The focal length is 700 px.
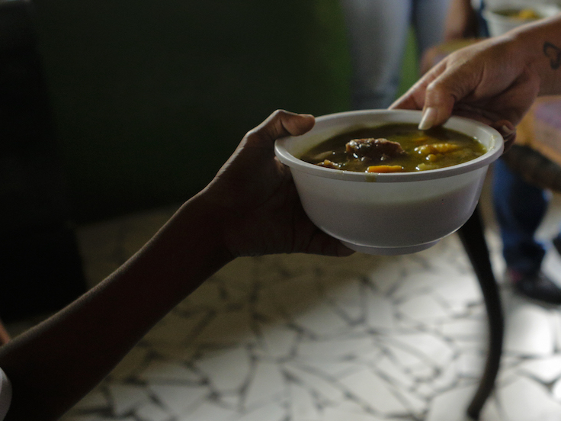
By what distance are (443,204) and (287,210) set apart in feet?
0.66

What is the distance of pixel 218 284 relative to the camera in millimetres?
2626

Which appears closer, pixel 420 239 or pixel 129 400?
pixel 420 239

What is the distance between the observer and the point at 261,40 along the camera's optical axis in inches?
123

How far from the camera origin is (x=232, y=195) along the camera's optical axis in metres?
0.76

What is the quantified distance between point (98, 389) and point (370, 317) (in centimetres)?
87

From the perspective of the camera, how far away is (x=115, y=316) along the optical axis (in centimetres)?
71

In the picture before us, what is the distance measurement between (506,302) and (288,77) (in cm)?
149

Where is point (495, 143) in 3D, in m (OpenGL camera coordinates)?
(0.22, 0.07, -0.70)

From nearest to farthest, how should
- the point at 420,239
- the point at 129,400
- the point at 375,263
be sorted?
the point at 420,239 < the point at 129,400 < the point at 375,263

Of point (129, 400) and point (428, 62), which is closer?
point (428, 62)

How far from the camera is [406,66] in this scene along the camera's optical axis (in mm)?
3350

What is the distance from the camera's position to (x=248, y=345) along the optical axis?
2.26m

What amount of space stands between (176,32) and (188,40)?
0.06 m

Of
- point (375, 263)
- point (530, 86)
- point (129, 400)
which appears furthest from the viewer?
point (375, 263)

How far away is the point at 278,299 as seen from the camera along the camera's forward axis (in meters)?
2.50

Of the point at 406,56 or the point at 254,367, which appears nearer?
the point at 254,367

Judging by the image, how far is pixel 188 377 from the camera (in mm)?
2152

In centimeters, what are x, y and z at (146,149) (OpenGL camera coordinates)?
(-58, 27, -315)

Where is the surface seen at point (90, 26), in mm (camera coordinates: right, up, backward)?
(-763, 749, -2895)

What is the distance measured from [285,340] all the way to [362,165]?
64.3 inches

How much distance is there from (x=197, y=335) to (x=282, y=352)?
0.31m

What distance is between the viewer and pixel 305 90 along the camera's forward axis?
329 cm
